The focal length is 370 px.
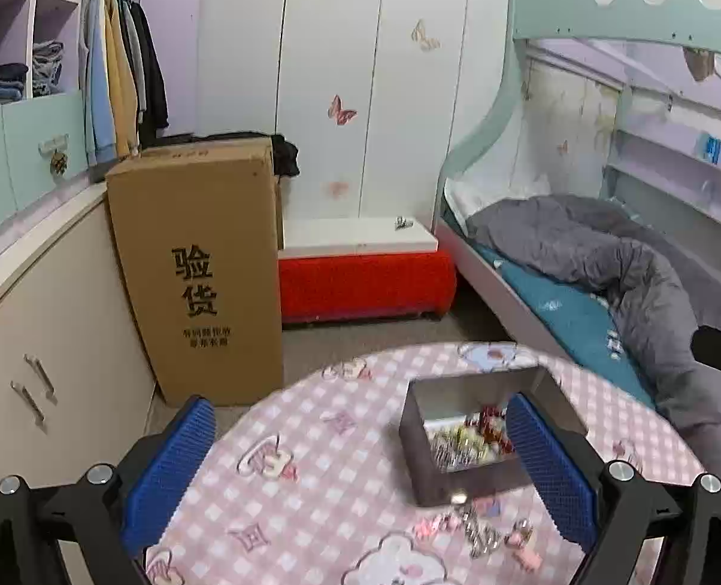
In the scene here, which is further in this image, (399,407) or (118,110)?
(118,110)

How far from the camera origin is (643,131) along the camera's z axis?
1.45 m

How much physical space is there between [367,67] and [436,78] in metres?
0.31

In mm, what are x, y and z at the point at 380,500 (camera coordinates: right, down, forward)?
(16, 170, 267)

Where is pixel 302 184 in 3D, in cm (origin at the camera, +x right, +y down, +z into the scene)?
(-25.3, -46.9, 154.6)

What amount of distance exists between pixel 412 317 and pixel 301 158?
86.0cm

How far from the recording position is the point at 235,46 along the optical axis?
1.16 metres

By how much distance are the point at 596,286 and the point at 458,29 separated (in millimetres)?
1217

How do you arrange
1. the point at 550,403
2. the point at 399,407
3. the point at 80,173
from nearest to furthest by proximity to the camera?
the point at 550,403, the point at 399,407, the point at 80,173

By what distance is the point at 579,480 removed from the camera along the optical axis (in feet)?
0.20

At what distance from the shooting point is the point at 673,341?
659mm

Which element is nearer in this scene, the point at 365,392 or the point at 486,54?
the point at 365,392

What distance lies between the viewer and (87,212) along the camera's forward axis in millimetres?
684

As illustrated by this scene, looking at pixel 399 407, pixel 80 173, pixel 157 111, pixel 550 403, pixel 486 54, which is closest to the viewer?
pixel 550 403

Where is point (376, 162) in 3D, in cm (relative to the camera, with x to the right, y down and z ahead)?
(7.0, -57.5, 156.4)

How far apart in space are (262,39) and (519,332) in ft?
4.77

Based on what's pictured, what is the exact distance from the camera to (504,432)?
322 millimetres

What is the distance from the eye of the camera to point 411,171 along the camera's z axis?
1617mm

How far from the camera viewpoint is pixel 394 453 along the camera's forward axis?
0.31 meters

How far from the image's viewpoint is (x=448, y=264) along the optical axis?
1500mm

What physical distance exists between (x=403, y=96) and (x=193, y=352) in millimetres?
1297

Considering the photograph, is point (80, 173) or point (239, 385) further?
point (239, 385)

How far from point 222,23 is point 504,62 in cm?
125.2
